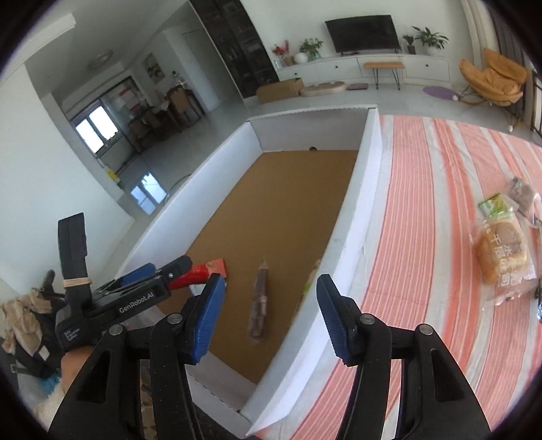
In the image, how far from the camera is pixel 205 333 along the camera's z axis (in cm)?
7.9

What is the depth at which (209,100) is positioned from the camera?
3680mm

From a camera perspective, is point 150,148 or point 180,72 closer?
point 180,72

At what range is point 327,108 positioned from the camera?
0.331 meters

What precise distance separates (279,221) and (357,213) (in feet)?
0.489

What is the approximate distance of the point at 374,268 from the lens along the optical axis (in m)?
0.223

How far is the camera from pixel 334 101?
1894mm

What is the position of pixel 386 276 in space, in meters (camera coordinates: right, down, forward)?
(0.137, 0.061, 0.209)

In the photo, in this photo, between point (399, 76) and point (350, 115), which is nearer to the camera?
point (350, 115)

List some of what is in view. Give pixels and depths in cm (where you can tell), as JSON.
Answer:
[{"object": "orange-striped cloth", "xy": [423, 237], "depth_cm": 21.5}, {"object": "clear-wrapped round pastry", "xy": [505, 254]}, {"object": "sausage stick", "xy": [260, 298], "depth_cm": 24.1}, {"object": "green-and-white packet", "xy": [495, 204]}]

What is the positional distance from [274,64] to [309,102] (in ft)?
3.332

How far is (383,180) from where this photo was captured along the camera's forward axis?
0.301m

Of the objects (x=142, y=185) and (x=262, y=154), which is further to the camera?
(x=142, y=185)

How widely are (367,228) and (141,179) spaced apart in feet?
11.276

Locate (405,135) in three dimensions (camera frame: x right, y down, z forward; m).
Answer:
(0.297, -0.191, 0.351)

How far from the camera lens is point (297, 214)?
31.5 cm

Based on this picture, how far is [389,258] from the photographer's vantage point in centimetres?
22.2

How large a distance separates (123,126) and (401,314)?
5.516 meters
